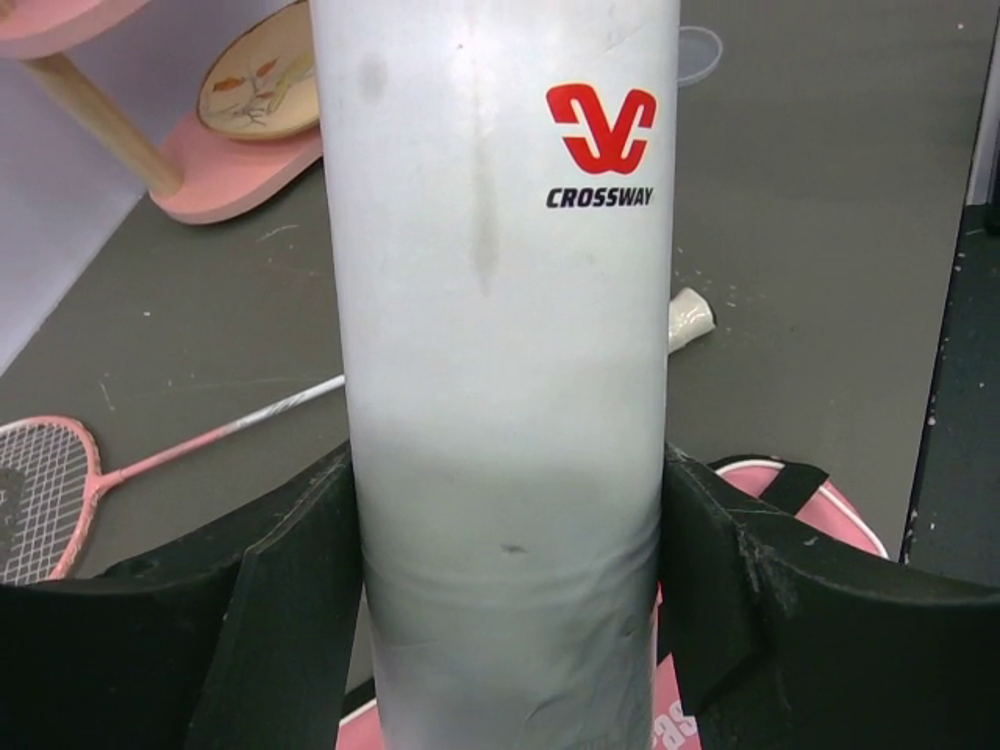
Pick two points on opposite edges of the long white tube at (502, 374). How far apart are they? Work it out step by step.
Real size ≈ 5.4 cm
Opposite edges: (346, 374), (664, 374)
Size in pixels = 664 - 346 = 318 px
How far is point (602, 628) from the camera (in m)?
0.106
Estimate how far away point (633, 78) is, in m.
0.085
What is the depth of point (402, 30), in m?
0.079
